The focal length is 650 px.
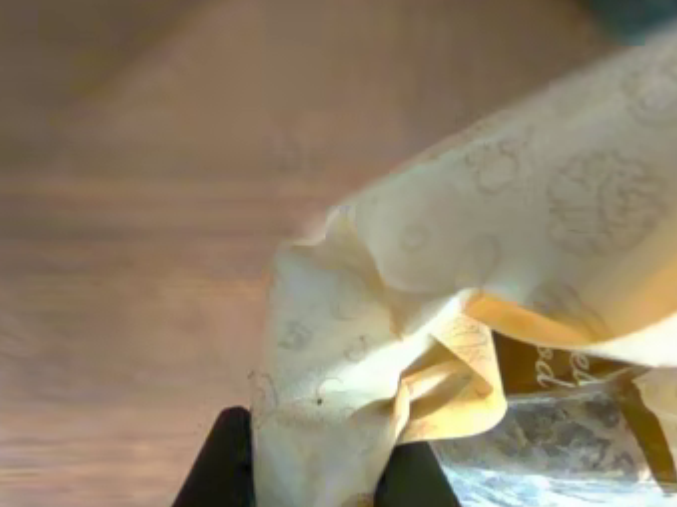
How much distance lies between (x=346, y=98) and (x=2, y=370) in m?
0.15

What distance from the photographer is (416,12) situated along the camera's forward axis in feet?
0.80

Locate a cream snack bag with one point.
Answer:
(626, 234)

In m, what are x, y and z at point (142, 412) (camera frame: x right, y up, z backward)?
(-0.066, -0.053, -0.219)

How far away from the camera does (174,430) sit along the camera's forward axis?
0.22 m

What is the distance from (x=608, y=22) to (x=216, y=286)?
19.3 centimetres

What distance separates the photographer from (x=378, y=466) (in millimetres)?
74

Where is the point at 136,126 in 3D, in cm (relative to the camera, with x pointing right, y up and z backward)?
(-6.9, 4.3, -21.7)

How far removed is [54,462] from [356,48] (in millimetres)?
177

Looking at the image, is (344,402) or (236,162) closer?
(344,402)

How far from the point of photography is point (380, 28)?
0.789 feet

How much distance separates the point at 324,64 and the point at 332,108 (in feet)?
0.05

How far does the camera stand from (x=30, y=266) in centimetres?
20.9

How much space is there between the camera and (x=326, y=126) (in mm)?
236

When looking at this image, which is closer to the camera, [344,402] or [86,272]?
[344,402]

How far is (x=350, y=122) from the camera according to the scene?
0.781ft

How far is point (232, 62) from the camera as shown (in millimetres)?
225

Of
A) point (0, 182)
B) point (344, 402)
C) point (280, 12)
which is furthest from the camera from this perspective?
point (280, 12)
